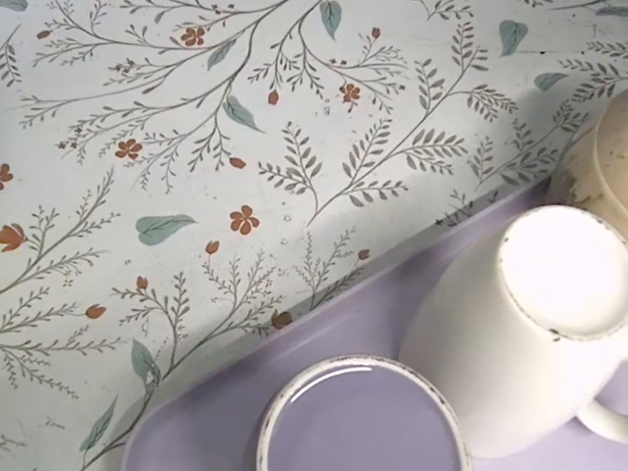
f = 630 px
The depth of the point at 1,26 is 41.1 centimetres.
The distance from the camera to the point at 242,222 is 35.5 centimetres.
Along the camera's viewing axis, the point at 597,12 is 45.4 centimetres out.
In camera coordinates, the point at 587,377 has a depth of 23.3 centimetres.
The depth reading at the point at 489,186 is 37.9 centimetres.
